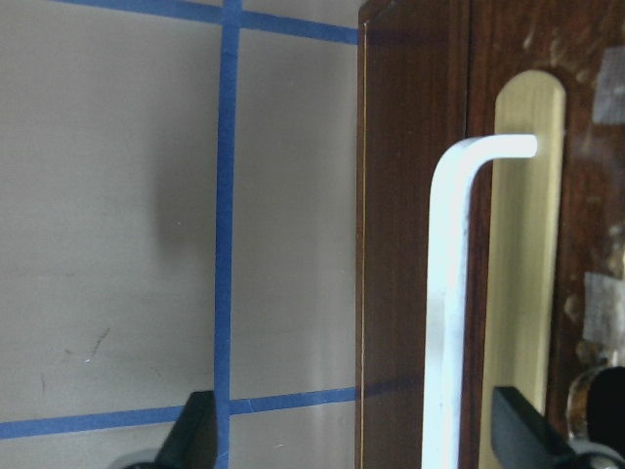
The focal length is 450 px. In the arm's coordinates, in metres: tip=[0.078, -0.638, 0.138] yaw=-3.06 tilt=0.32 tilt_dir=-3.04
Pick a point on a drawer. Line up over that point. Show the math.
Drawer: at (586, 176)
Going straight down, the gripper lands at: (268, 304)
Error right in the image ~ 0.057 m
Error up in the image ~ 0.077 m
Image right, in the arm's axes = (cos(yaw), sin(yaw)) = (cos(-3.06), sin(-3.06)) = (-0.997, -0.082)
Image up, in the arm's axes = (-sin(yaw), cos(yaw)) = (0.082, -0.997)
Move = error right * image right + error up * image up = 0.057 * (-0.997, -0.082) + 0.077 * (0.082, -0.997) = (-0.051, -0.081) m
Goal = tip + move = (0.078, -0.638) + (-0.051, -0.081) = (0.027, -0.719) m
Distance to move = sqrt((-0.051)**2 + (-0.081)**2) = 0.096 m
Lined up before the move (within 0.02 m)? 0.096 >= 0.02, so no
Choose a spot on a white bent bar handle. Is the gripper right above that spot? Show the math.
White bent bar handle: at (446, 294)
Going straight down, the gripper lands at: (268, 304)
Error right in the image ~ 0.027 m
Error up in the image ~ 0.039 m
Image right, in the arm's axes = (cos(yaw), sin(yaw)) = (cos(-3.06), sin(-3.06)) = (-0.997, -0.082)
Image up, in the arm's axes = (-sin(yaw), cos(yaw)) = (0.082, -0.997)
Move = error right * image right + error up * image up = 0.027 * (-0.997, -0.082) + 0.039 * (0.082, -0.997) = (-0.024, -0.041) m
Goal = tip + move = (0.078, -0.638) + (-0.024, -0.041) = (0.054, -0.679) m
Distance to move = sqrt((-0.024)**2 + (-0.041)**2) = 0.048 m
Lined up (within 0.02 m)? 0.048 >= 0.02, so no
